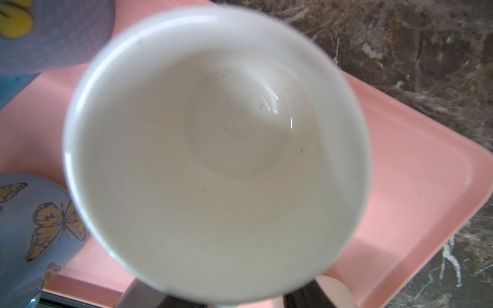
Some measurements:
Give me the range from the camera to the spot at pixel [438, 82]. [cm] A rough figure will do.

Estimated at 12 cm.

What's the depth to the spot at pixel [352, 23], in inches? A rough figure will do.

Depth: 4 in.

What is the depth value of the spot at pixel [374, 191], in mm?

Somewhere near 145 mm.

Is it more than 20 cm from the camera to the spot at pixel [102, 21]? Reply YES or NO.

NO

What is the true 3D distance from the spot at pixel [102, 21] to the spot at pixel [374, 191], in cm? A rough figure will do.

Around 22 cm.

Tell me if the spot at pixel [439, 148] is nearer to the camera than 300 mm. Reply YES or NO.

YES

